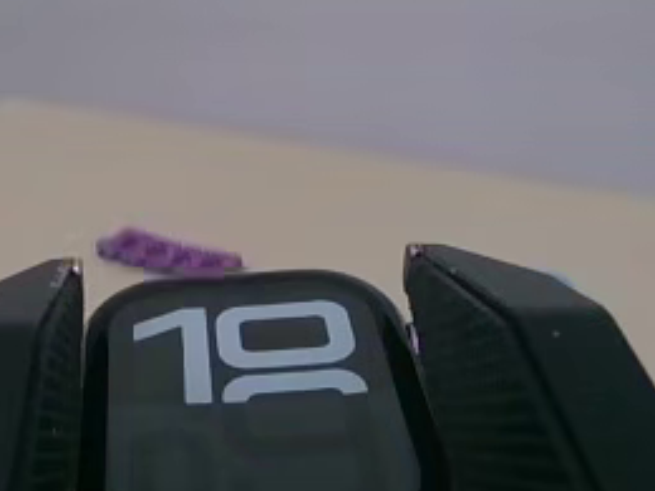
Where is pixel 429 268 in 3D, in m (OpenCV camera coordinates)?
(0.010, 0.002, 0.101)

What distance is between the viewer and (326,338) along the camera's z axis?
0.100 metres

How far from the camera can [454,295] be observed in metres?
0.093

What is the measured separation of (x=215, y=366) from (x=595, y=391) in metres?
0.037

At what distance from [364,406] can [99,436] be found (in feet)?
0.078

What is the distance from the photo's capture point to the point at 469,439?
0.292 ft

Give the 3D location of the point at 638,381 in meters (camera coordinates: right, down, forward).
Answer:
(0.021, 0.009, 0.075)

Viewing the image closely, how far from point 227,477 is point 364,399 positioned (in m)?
0.015

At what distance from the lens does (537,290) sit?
3.45 inches

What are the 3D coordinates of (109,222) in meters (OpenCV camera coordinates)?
(-0.139, -0.014, 0.630)

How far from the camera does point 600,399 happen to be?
0.073 meters

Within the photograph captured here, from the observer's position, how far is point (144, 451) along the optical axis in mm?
88

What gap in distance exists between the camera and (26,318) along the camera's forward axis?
0.262ft

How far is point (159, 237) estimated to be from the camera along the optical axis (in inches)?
23.40

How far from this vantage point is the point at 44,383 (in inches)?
2.89

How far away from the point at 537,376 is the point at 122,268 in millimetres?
518
